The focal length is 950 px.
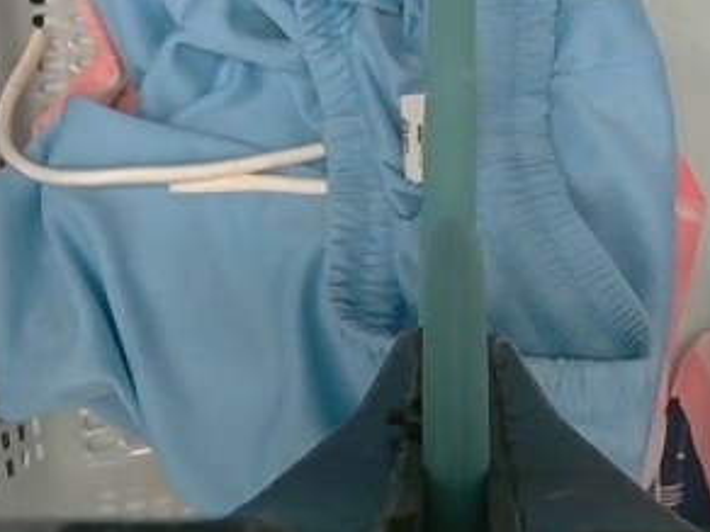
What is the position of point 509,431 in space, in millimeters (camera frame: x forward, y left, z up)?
(98, -16, -17)

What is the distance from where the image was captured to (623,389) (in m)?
0.26

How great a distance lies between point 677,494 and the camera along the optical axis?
1.407 feet

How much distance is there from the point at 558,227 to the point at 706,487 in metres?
0.18

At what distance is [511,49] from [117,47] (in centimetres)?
16.1

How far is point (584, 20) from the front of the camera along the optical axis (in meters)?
0.33

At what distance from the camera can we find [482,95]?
33.3 cm

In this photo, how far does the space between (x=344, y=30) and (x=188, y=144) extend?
7.5 centimetres

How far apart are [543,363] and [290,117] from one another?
0.15 m

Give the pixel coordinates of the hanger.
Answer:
[451, 86]

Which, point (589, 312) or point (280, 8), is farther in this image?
point (280, 8)

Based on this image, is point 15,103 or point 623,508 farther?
point 15,103

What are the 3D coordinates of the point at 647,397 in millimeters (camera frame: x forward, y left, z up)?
(268, -85, -38)

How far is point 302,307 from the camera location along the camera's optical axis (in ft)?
1.13

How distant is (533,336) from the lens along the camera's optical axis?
31.1cm

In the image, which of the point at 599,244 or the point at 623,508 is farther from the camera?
the point at 599,244

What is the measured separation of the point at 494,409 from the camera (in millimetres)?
105

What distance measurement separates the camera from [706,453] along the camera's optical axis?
1.435 ft
